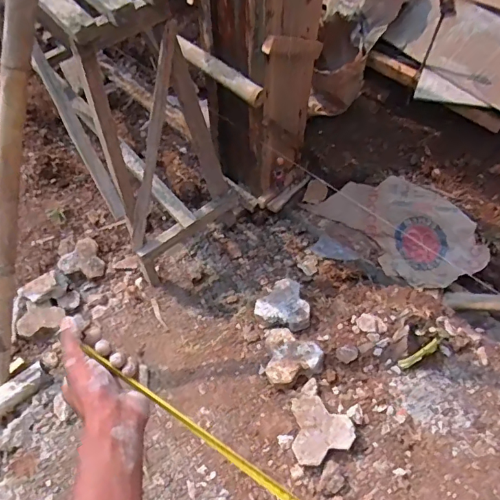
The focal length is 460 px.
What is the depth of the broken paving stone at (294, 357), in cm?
148.7
